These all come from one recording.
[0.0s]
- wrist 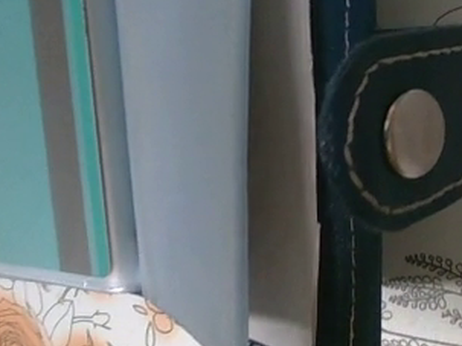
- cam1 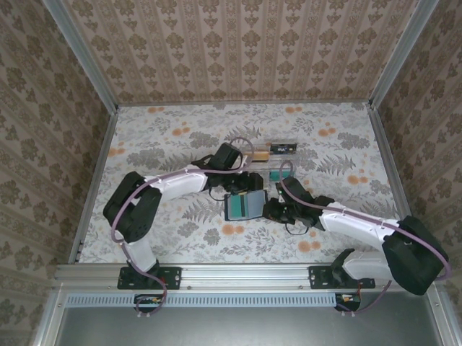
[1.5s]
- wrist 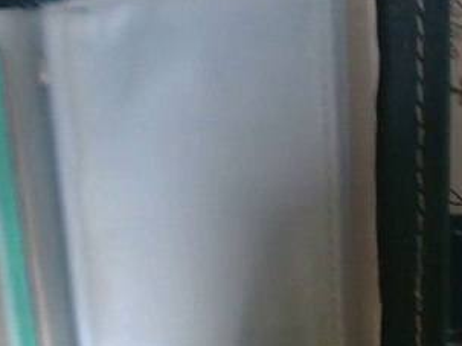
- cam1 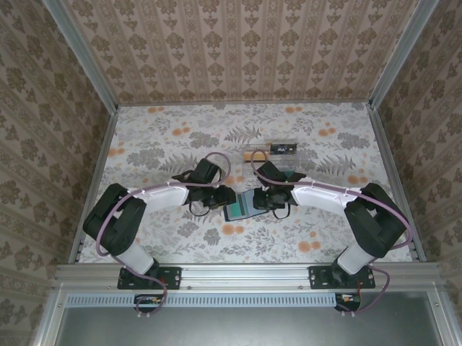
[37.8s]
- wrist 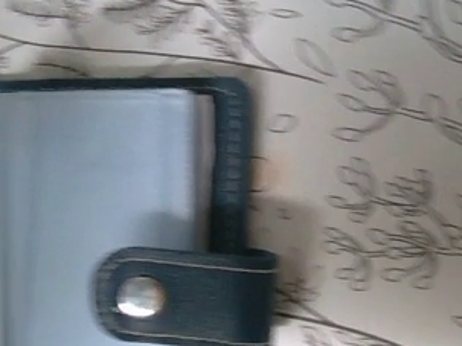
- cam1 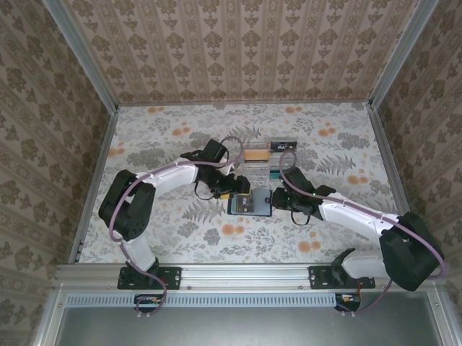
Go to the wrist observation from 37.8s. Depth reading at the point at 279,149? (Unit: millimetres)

I'd estimate 144 millimetres.

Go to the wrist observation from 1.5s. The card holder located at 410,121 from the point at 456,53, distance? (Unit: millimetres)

About 22 millimetres apart.

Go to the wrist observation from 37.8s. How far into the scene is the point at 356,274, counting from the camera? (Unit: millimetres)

Depth: 138 millimetres.

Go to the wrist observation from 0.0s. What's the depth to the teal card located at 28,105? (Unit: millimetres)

It's 161 millimetres away.

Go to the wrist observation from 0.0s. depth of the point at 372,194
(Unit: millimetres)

The camera is 92 millimetres from the point at 372,194.

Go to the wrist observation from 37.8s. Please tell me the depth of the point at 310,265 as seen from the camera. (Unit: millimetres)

It's about 142 millimetres away.

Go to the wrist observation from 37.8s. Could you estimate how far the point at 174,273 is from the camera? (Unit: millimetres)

132 millimetres or so.

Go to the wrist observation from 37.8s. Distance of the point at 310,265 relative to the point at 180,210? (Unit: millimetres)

About 33 millimetres apart.

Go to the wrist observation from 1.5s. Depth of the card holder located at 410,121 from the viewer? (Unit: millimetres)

Somewhere near 84 millimetres.

